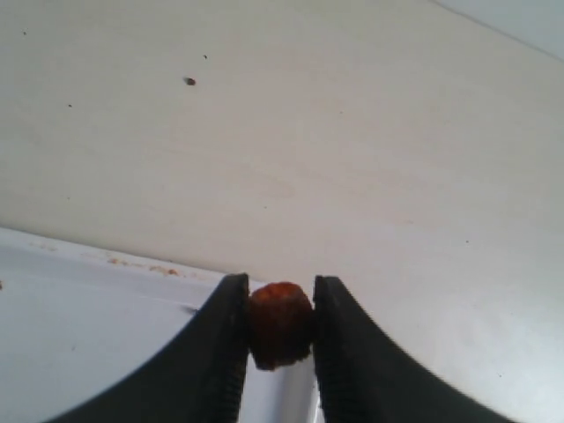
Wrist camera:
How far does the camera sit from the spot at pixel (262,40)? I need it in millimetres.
247 mm
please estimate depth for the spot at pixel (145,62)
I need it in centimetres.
21.9 cm
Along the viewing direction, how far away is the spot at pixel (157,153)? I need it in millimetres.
213 mm
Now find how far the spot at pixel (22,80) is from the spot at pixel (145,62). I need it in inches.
2.2 in
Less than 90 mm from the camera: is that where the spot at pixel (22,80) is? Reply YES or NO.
NO
